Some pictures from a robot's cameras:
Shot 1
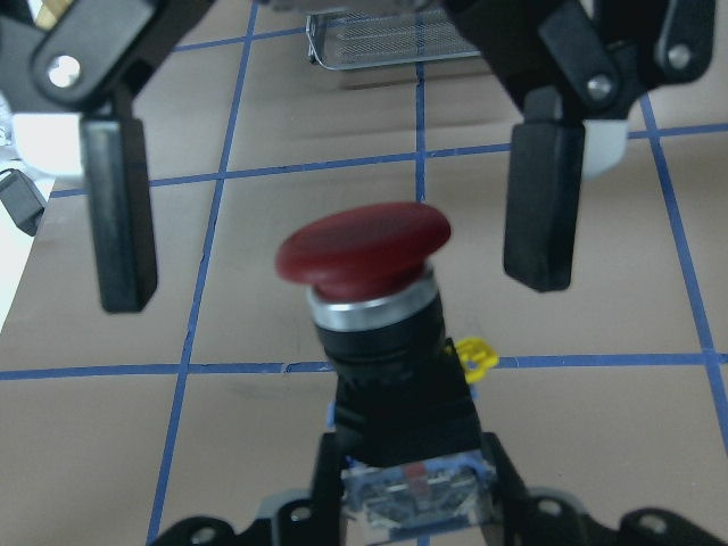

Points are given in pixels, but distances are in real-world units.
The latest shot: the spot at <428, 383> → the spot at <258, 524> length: 2 inches.
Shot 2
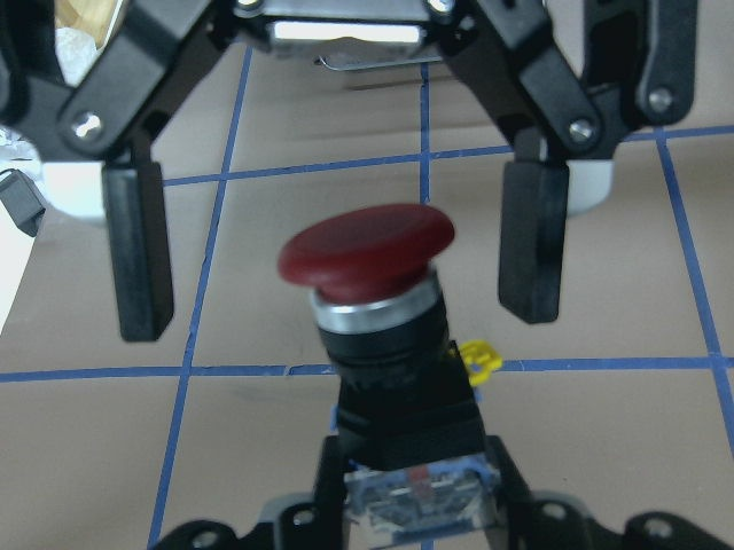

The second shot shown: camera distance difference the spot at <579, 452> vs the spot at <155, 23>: 13 inches.
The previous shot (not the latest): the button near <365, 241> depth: 4 inches.
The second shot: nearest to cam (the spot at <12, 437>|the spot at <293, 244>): The spot at <293, 244>.
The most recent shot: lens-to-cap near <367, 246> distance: 4 inches.
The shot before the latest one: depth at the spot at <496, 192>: 22 inches.
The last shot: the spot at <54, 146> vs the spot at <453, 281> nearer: The spot at <54, 146>.
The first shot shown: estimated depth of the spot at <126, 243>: 4 inches.
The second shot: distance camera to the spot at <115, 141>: 4 inches.
